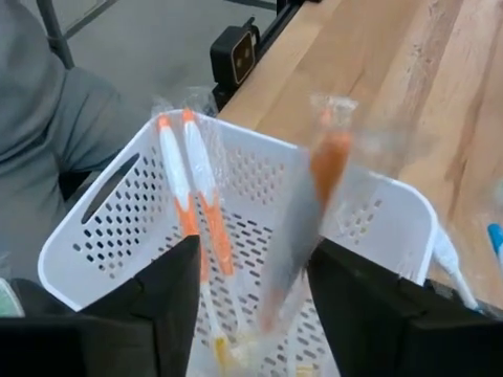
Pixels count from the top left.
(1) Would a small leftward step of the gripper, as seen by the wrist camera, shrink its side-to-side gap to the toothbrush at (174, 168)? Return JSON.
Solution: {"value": "yes"}
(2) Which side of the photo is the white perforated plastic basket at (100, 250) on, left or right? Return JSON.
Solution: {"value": "left"}
